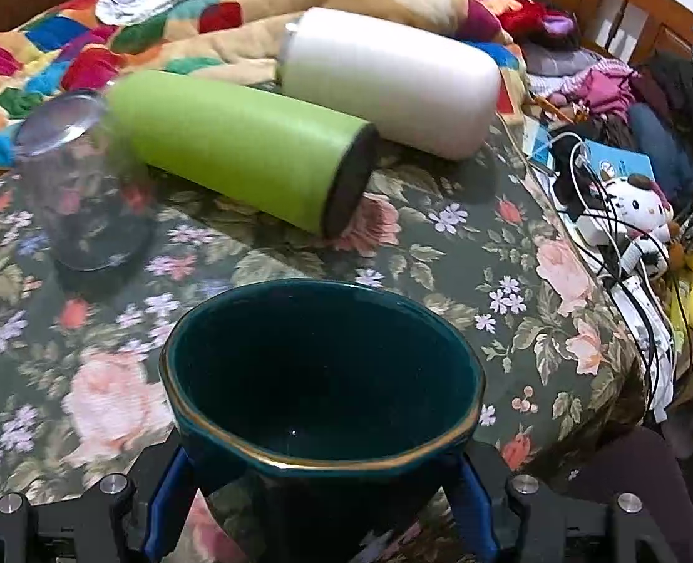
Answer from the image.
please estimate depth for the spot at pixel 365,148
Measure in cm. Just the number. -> 18.9
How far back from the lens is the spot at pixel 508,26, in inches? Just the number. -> 29.9
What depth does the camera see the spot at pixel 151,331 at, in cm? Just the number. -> 17.2
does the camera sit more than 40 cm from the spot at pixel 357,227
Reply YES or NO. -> NO
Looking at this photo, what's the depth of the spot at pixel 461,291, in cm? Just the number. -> 20.7
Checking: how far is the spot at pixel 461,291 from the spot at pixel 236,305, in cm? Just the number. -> 14.3
